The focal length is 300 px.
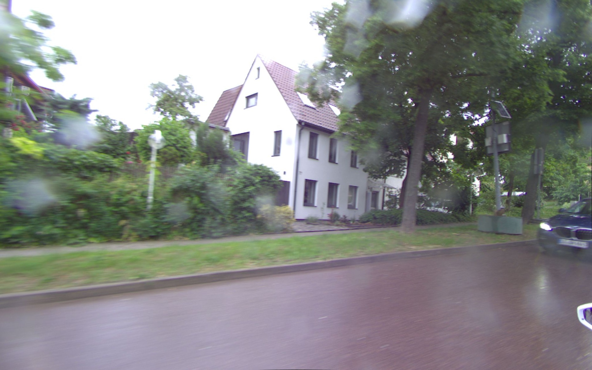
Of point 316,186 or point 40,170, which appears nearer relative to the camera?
point 40,170

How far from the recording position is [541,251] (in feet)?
24.2

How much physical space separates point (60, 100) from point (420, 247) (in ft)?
42.3

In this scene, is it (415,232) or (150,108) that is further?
(150,108)

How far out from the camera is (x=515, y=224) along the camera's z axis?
368 inches

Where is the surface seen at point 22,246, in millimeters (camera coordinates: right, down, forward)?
(-6353, 1317, 7006)

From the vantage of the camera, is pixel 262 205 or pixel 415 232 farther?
pixel 262 205

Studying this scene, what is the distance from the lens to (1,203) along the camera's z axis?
7.36 metres

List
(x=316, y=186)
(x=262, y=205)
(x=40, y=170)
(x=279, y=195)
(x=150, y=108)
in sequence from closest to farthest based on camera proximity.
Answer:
1. (x=40, y=170)
2. (x=262, y=205)
3. (x=279, y=195)
4. (x=316, y=186)
5. (x=150, y=108)

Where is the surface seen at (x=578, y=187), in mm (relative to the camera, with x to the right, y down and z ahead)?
(42568, 101, 46067)

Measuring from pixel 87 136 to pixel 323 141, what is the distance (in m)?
11.2

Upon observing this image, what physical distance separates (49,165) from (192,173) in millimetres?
4310

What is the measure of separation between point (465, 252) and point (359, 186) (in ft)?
42.2

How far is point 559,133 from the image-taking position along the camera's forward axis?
14.2 m

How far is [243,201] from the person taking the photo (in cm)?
1047

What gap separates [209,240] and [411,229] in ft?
19.3

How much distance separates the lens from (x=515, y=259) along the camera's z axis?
6436mm

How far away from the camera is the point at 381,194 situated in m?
21.9

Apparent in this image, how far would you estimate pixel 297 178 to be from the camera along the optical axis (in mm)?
16197

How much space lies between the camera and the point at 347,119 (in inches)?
335

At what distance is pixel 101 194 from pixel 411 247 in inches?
319

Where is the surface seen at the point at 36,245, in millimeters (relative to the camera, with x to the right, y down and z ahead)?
(-6260, 1347, 7272)

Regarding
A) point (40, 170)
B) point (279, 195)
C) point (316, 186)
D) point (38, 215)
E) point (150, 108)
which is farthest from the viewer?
point (150, 108)
